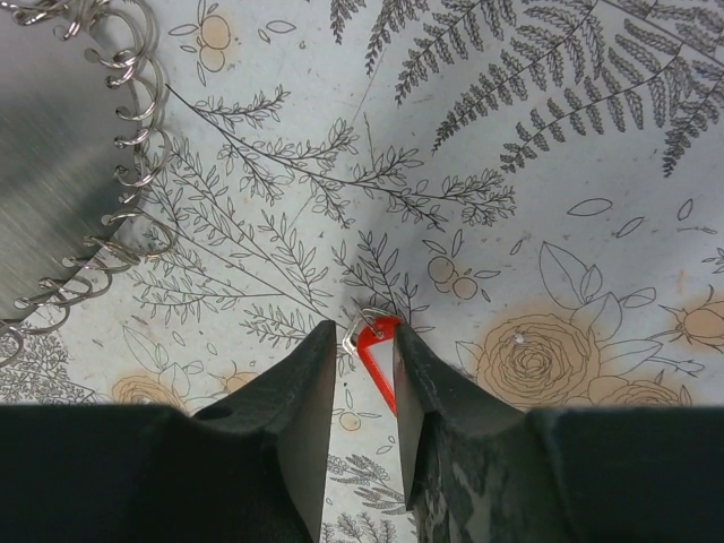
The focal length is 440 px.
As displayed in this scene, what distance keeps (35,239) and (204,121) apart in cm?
6.5

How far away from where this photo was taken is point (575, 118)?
12.6cm

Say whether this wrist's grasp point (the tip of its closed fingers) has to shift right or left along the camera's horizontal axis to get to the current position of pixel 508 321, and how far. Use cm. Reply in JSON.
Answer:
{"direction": "right", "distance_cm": 5.0}

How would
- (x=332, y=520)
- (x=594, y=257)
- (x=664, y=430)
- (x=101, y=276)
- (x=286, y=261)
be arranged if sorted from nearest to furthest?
(x=664, y=430) → (x=594, y=257) → (x=286, y=261) → (x=101, y=276) → (x=332, y=520)

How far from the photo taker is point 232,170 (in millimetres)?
154

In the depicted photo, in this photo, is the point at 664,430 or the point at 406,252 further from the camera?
the point at 406,252

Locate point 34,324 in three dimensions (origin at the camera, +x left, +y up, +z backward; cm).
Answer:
(15.2, -2.2, -20.1)

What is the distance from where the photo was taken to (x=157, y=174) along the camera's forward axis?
160 millimetres

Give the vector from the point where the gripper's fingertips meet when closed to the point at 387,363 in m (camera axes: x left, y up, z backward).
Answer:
(-0.009, -0.015, -0.020)

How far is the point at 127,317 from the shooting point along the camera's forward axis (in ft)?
0.616

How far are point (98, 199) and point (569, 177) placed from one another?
0.522ft

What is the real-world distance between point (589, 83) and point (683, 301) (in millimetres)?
74

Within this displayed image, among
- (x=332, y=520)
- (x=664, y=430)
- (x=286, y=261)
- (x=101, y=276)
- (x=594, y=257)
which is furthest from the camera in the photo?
(x=332, y=520)

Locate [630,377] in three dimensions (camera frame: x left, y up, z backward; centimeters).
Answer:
(-9.1, -3.5, -15.1)

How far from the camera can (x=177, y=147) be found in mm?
155

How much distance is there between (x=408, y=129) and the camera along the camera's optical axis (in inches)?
5.39

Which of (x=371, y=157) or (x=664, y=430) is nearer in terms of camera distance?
(x=664, y=430)

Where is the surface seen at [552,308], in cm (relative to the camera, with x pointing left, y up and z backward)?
(-6.3, -1.1, -14.8)

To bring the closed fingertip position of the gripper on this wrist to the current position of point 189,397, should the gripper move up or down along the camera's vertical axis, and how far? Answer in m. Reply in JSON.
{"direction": "down", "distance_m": 0.036}

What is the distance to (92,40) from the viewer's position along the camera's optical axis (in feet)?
0.482

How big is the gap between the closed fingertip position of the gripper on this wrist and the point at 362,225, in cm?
3.6

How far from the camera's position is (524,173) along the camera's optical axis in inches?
5.29

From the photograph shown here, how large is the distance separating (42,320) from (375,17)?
191 mm

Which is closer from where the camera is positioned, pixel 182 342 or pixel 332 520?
pixel 182 342

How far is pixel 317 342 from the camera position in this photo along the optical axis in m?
0.119

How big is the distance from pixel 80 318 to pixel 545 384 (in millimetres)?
195

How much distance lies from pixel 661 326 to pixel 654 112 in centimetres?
6.7
